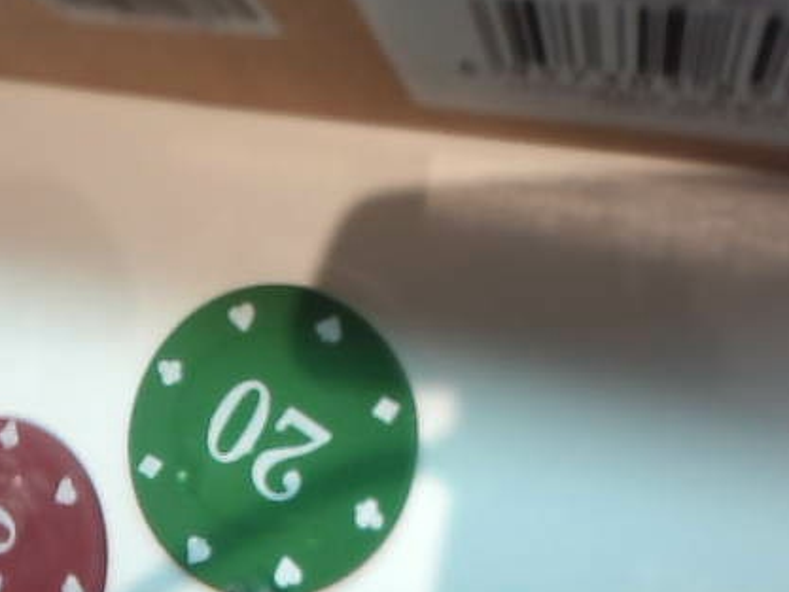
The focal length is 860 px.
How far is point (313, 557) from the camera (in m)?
0.10
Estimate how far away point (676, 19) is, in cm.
6.8
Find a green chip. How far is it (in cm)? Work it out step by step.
Pixel: (273, 435)
Edge pixels: (250, 590), (297, 289)
Apparent size = sqrt((297 - 250)**2 + (590 - 289)**2) = 305 px
Physical size ~ 3.8 cm
Distance from the camera = focal length * physical size / apparent size = 860 * 3.8 / 305 = 10.7 cm
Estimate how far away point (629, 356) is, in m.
0.10
